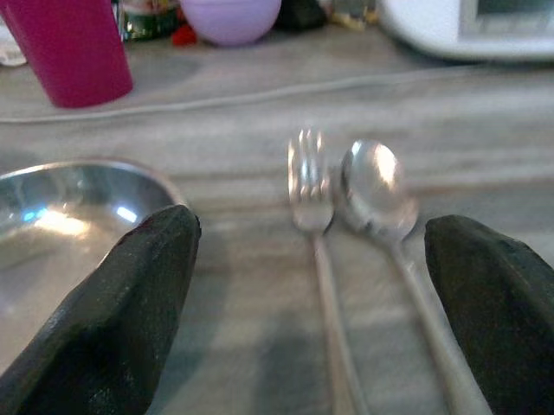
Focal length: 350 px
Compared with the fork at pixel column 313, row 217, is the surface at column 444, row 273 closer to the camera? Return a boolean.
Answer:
true
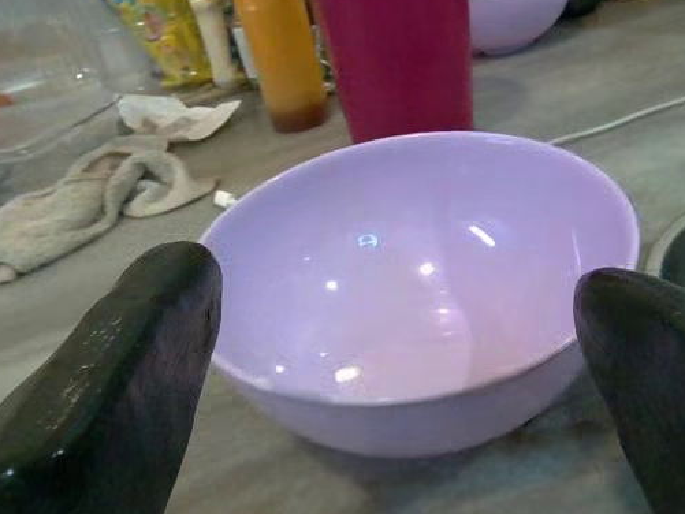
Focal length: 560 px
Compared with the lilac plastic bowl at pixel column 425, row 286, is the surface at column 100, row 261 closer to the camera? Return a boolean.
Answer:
false
